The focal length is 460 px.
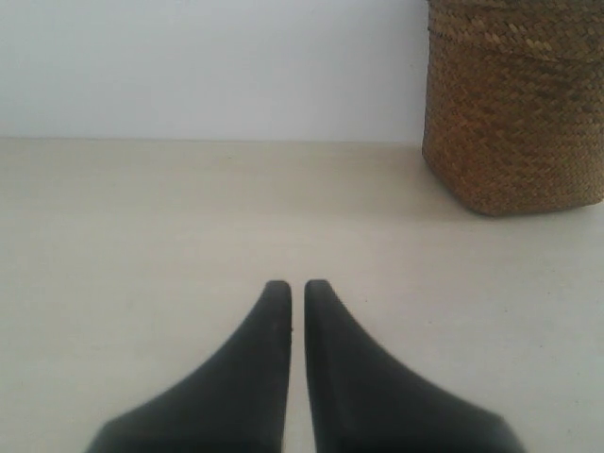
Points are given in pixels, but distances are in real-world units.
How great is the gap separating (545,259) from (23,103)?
26.67 inches

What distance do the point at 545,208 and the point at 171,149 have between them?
47.4 centimetres

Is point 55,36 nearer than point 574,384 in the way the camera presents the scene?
No

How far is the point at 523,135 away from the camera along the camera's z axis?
45.1 centimetres

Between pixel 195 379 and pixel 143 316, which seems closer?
pixel 195 379

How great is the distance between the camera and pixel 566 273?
1.403 feet

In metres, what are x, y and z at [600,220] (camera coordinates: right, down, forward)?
(0.323, 0.016, 0.505)

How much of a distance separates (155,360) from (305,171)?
32.4 centimetres

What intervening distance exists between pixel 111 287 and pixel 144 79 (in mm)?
338

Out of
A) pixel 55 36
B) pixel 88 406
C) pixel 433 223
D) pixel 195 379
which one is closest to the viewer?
pixel 195 379

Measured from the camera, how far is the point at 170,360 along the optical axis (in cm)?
33.7

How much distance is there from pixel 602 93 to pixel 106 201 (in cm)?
51.0

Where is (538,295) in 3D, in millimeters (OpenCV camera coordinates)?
(204, 77, 401)

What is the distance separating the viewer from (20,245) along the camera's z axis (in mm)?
452

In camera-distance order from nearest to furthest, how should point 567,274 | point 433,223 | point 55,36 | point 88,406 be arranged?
point 88,406 < point 567,274 < point 433,223 < point 55,36

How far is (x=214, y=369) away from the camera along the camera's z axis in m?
0.071

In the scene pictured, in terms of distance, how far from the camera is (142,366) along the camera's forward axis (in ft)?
1.087

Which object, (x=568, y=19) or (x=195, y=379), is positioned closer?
(x=195, y=379)

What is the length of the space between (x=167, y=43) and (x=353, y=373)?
619 mm

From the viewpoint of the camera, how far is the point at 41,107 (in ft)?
2.143

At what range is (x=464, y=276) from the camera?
42.1cm

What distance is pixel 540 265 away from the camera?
0.437 metres

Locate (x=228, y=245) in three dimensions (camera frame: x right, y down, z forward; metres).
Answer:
(-0.070, 0.040, 0.457)
